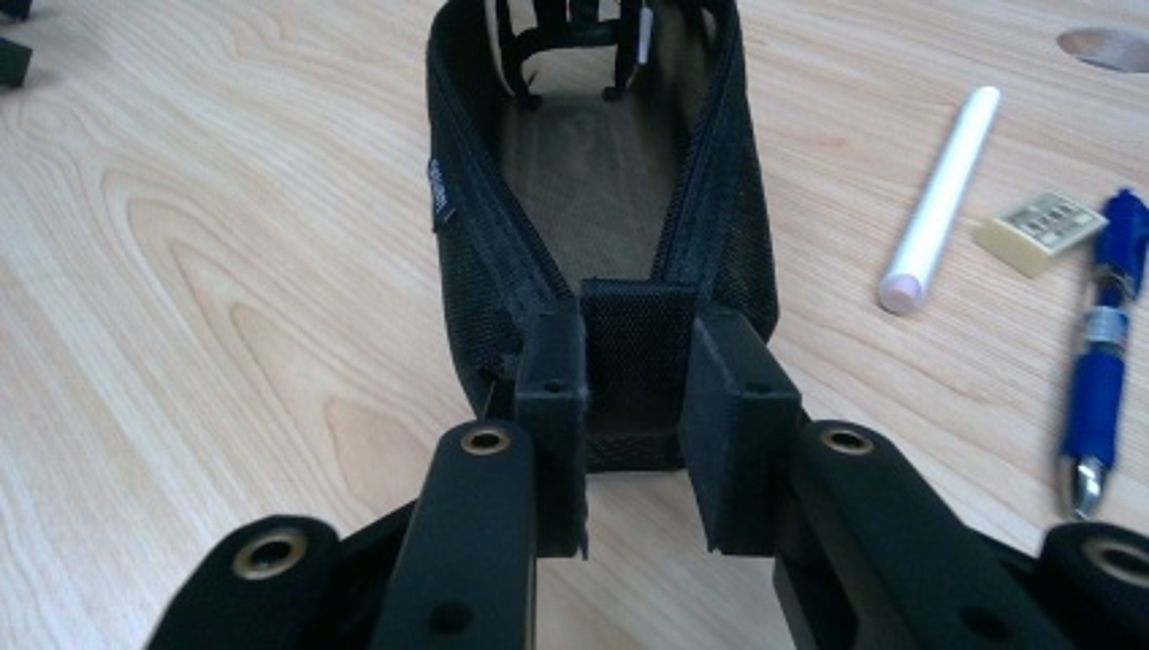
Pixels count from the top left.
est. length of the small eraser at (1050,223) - 33 millimeters
